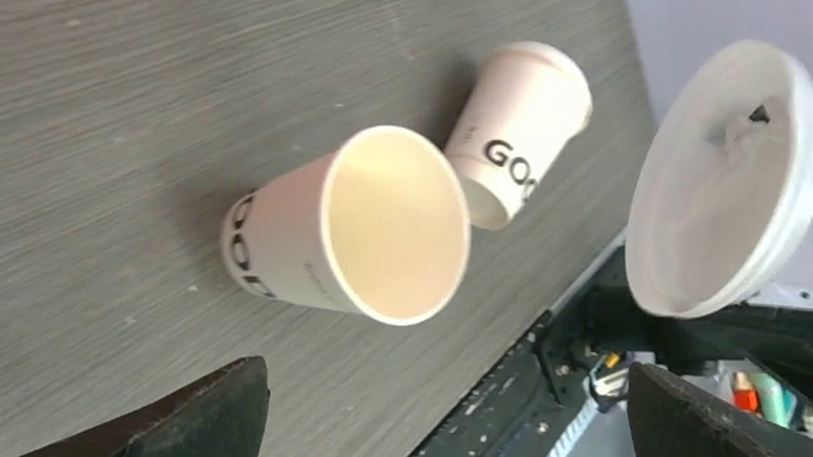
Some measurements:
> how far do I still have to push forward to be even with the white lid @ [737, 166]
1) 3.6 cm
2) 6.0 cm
2
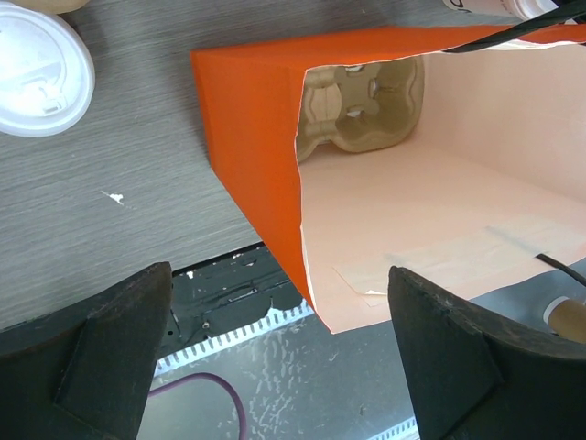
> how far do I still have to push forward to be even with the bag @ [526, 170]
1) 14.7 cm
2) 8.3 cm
1
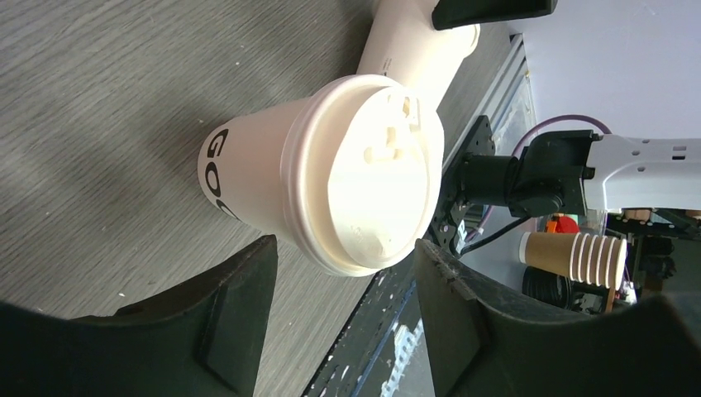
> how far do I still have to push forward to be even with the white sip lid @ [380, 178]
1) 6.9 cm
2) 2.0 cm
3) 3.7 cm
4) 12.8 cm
2
